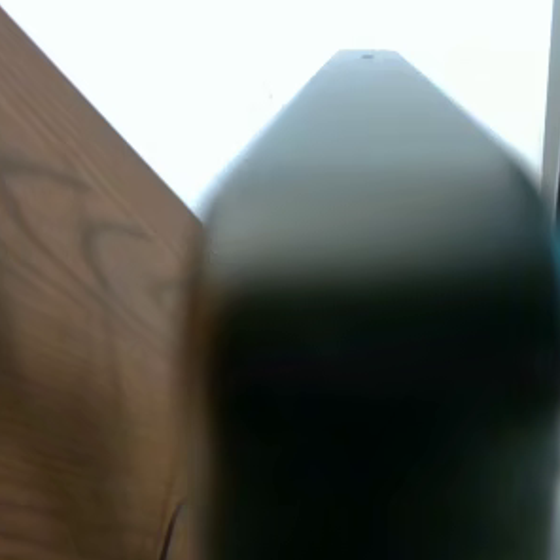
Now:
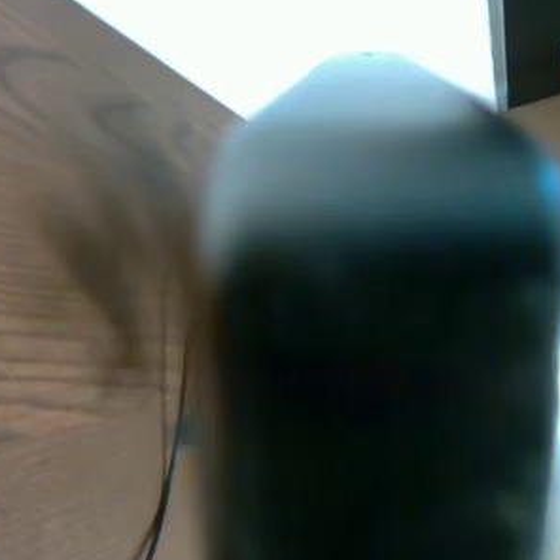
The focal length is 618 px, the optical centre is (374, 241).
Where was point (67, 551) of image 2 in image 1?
out of view
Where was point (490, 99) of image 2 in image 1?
hidden
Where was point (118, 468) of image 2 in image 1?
out of view
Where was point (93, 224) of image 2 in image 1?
[119, 395]
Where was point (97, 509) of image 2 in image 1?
out of view
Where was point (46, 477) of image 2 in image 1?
out of view
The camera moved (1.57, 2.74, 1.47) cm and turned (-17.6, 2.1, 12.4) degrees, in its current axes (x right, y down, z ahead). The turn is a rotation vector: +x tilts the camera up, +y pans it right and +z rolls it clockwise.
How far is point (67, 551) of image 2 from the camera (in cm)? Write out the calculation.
In image 1: out of view, so can't triangulate
Depth by eye ≈ 36.7 cm
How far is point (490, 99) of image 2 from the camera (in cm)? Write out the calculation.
In image 1: hidden, so can't triangulate
Depth by eye ≈ 105.5 cm
